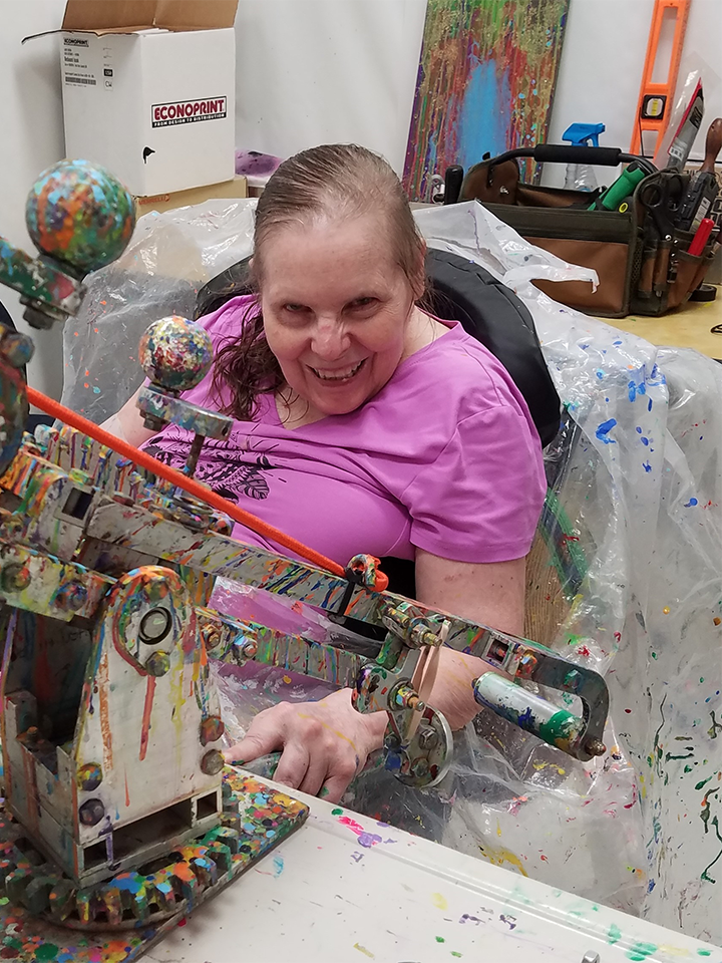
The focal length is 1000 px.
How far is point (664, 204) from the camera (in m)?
1.949
